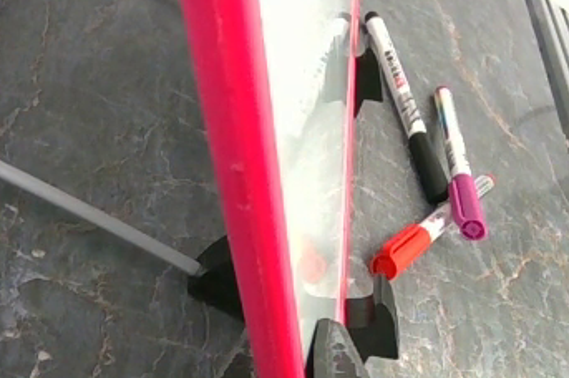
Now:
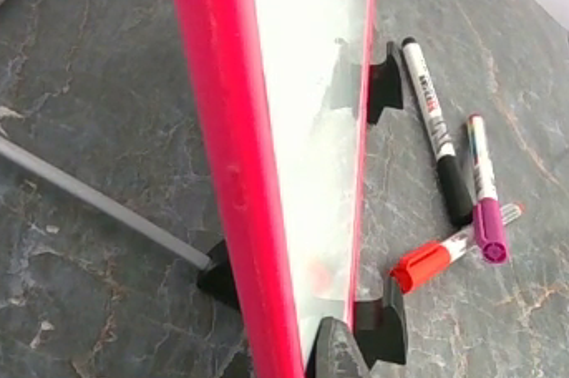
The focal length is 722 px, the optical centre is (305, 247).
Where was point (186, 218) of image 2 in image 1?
[170, 225]
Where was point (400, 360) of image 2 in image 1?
[393, 353]
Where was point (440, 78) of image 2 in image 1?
[404, 51]
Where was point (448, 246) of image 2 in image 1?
[427, 226]
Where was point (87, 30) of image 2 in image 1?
[50, 36]
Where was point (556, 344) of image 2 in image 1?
[535, 312]
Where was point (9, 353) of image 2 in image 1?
out of view
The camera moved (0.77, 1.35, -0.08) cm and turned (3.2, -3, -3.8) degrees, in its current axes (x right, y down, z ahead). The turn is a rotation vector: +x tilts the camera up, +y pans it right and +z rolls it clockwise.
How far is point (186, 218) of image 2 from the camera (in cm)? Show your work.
Match in image 1: (170, 225)
Lens distortion: small
Without the rotation = (170, 225) rotated by (-3.2, 3, 3.8) degrees = (209, 258)
Disparity in y = 258 - 218 = 40 px
Pixels from centre = 258 - 247 = 11 px
Depth = (focal length * move down - pixels from centre * move ahead) / disparity = (722 * 1.35 - 11 * (-0.08)) / 40 = (974.7 - (-0.88)) / 40 = 975.58 / 40 = 24.4 cm
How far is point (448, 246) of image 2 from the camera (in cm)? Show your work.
Match in image 1: (427, 226)
Lens distortion: small
Without the rotation = (427, 226) rotated by (-3.2, 3, 3.8) degrees = (466, 276)
Disparity in y = 276 - 246 = 30 px
Pixels from centre = 276 - 247 = 29 px
Depth = (focal length * move down - pixels from centre * move ahead) / disparity = (722 * 1.35 - 29 * (-0.08)) / 30 = (974.7 - (-2.32)) / 30 = 977.02 / 30 = 32.6 cm
